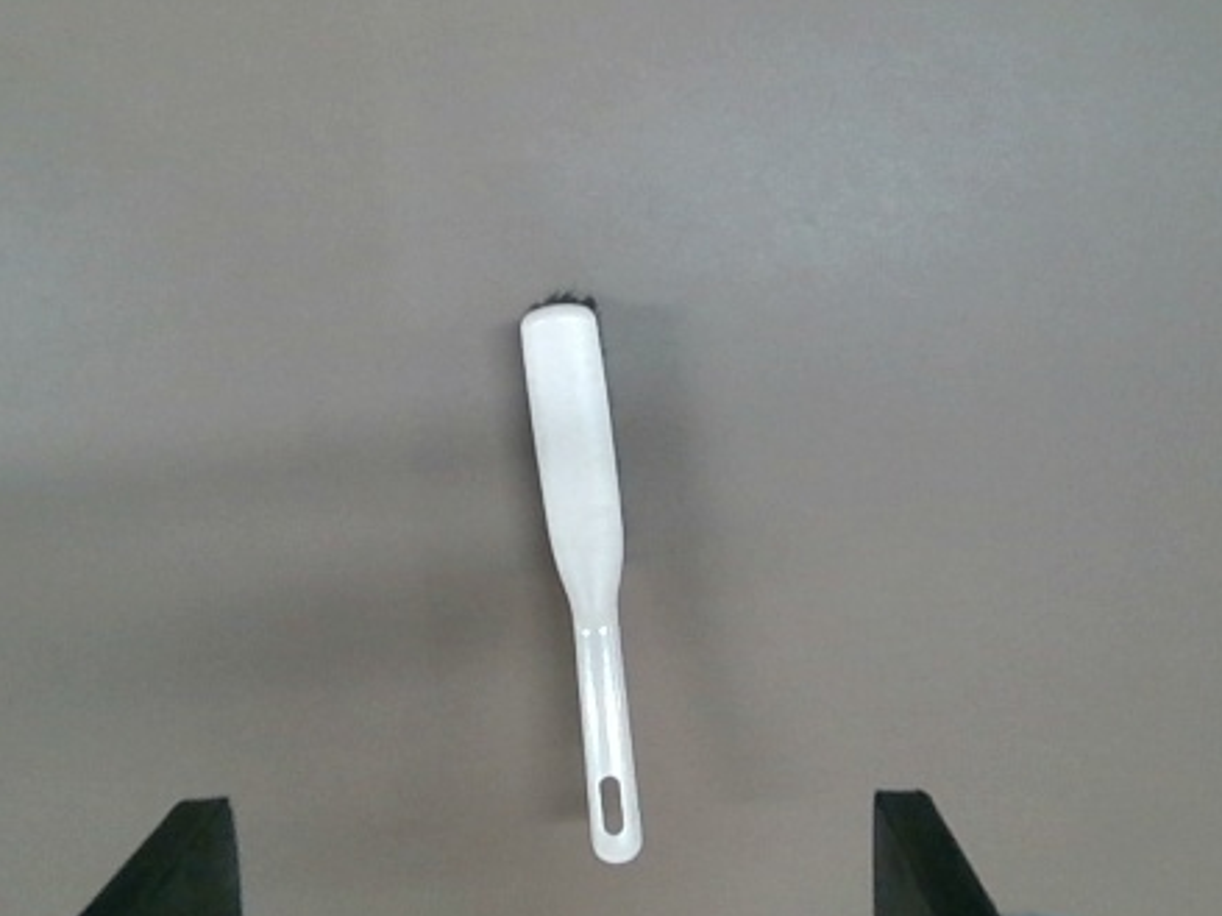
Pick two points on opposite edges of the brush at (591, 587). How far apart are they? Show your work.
Physical size ≈ 27.6 cm
Edge pixels: (556, 301), (626, 862)
Apparent size = √((626 − 556)² + (862 − 301)²) = 565 px
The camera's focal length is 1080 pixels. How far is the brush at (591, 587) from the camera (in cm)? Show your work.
Distance from the camera = focal length × physical size ÷ apparent size = 1080 × 27.6 ÷ 565 = 52.8 cm
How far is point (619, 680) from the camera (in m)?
0.544
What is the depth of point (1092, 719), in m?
0.598
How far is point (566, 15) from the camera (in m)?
0.558
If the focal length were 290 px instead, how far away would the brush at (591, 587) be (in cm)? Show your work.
Distance from the camera = focal length × physical size ÷ apparent size = 290 × 27.6 ÷ 565 = 14.2 cm
